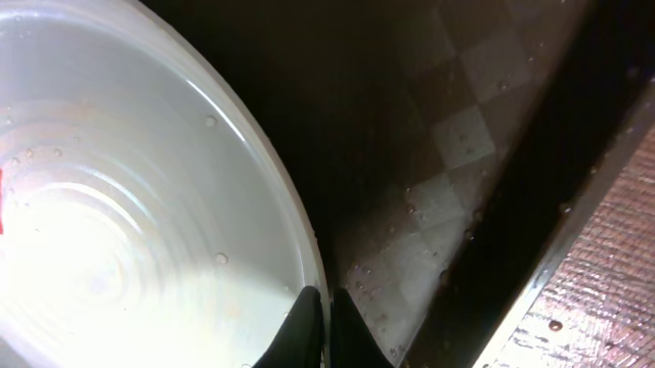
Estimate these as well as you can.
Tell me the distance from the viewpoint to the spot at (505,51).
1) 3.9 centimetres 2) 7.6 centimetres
2
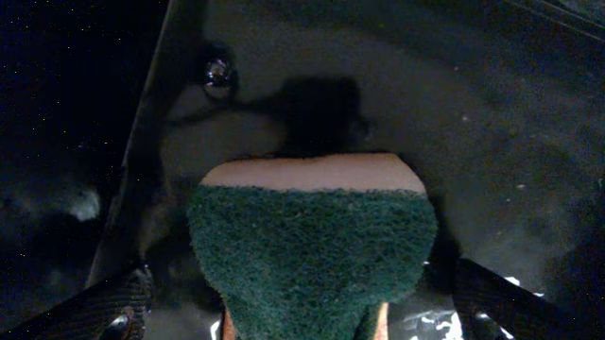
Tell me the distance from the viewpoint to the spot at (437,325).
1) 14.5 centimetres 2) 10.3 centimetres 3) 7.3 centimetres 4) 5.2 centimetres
2
